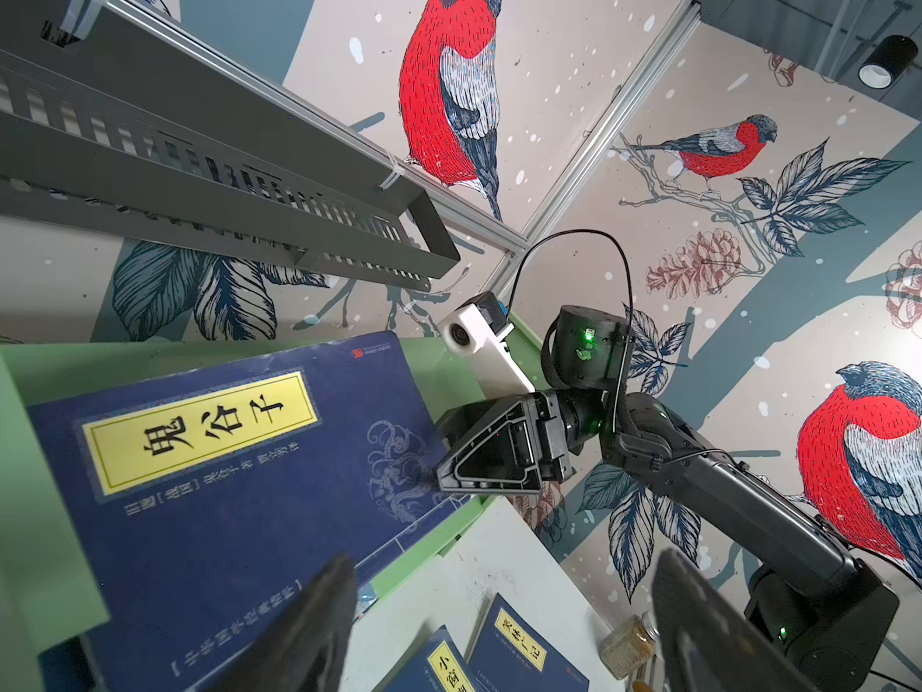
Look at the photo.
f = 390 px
Query: Which way does the book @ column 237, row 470 travel if it's shoved inward, toward the photo's middle, right or left?
Result: right
Query: If the arm jogs its gripper a bit to the right in the camera image, does that move it away from or toward the book?
Result: away from
